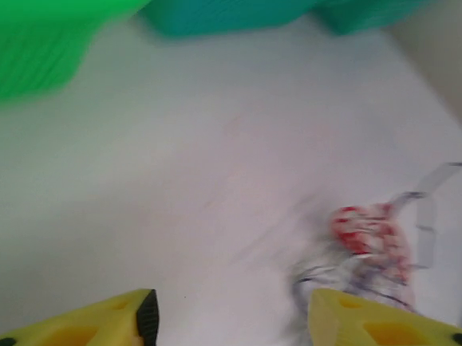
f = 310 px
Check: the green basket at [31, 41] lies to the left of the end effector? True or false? true
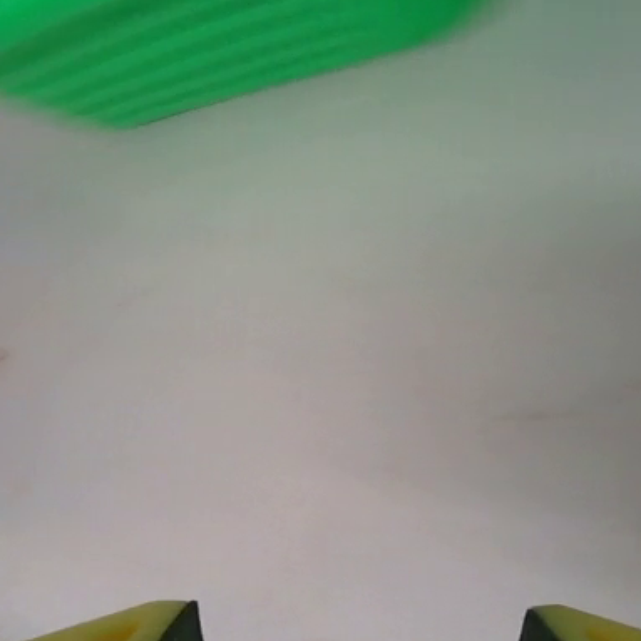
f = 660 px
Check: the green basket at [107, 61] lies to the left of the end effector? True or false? true
